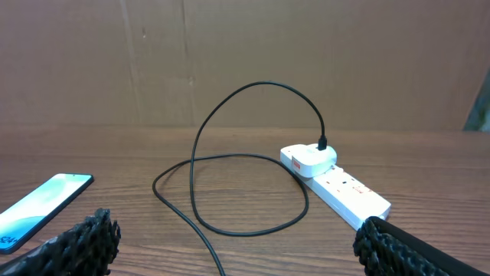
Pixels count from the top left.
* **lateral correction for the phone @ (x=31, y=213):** Left
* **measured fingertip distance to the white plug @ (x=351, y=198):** 0.296 metres
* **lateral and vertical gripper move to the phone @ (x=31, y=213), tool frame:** Left 0.305 metres, then down 0.176 metres
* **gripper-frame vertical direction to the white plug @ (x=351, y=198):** Down
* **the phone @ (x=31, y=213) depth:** 0.354 metres
